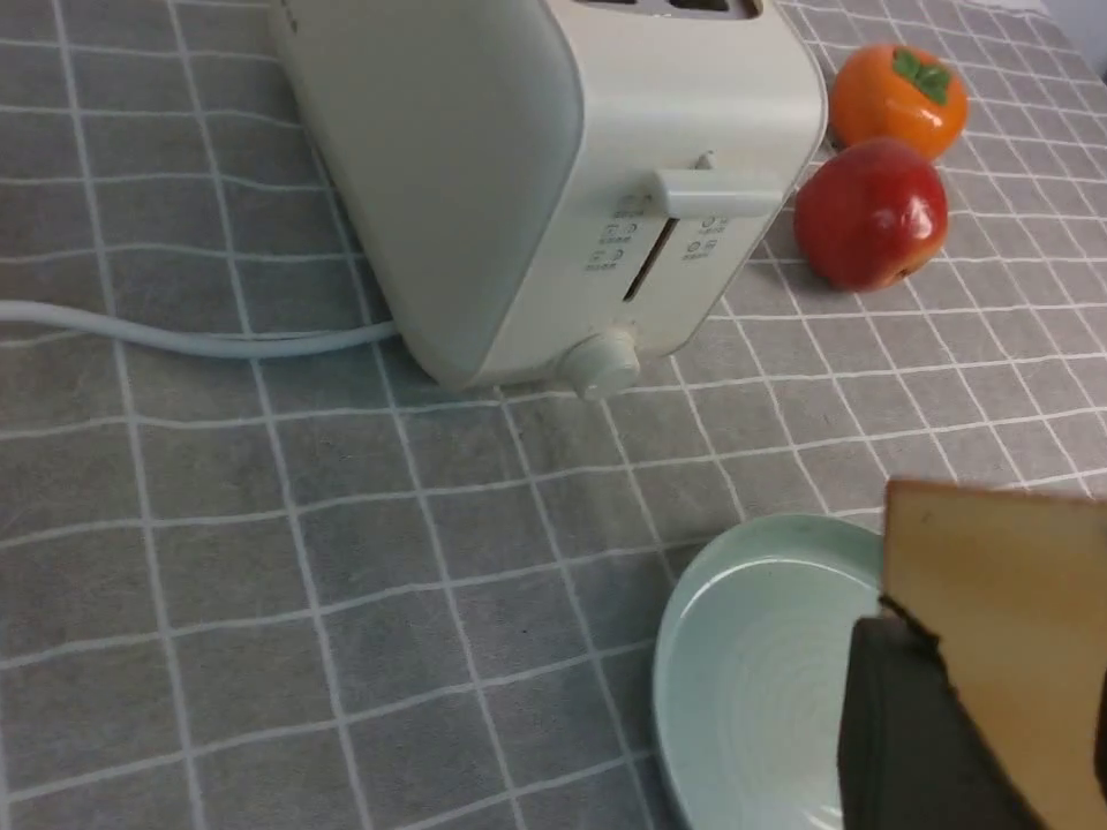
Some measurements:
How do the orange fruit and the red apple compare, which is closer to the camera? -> The red apple
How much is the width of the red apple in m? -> Around 0.079 m
